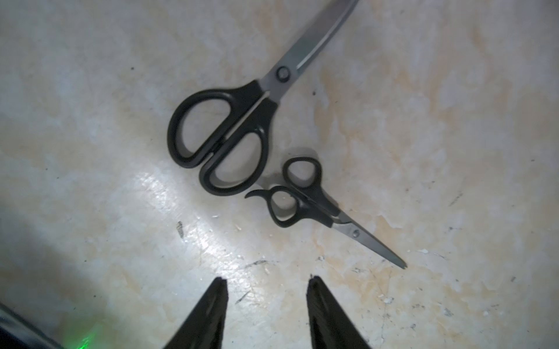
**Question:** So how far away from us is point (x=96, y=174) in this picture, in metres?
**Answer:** Looks like 0.127 m.

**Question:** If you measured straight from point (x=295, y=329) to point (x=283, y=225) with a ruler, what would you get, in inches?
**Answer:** About 3.8 in.

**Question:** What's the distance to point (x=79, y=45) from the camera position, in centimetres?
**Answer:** 11.6 cm, roughly.

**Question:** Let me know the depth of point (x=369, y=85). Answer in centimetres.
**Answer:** The depth is 15.0 cm.

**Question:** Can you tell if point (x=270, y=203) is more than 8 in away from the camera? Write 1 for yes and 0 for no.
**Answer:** 0

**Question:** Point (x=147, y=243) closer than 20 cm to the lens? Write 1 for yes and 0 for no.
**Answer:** 1

